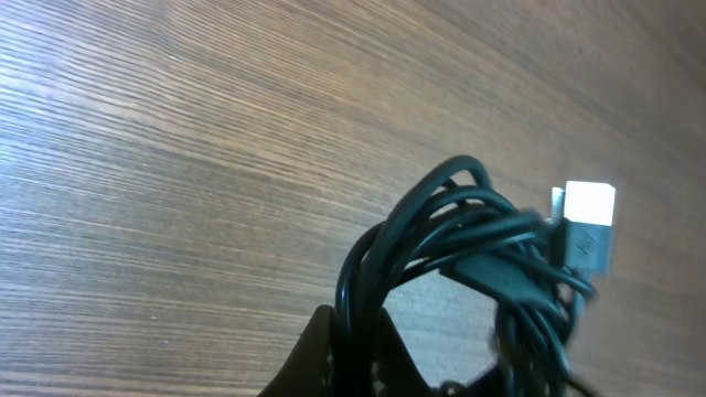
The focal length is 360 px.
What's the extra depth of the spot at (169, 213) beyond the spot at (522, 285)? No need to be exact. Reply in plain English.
The spot at (169, 213) is 88 mm farther back.
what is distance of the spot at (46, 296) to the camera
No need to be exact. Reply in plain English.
It's roughly 171 mm from the lens.
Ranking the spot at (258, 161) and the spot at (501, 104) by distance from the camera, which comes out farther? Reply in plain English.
My answer is the spot at (501, 104).
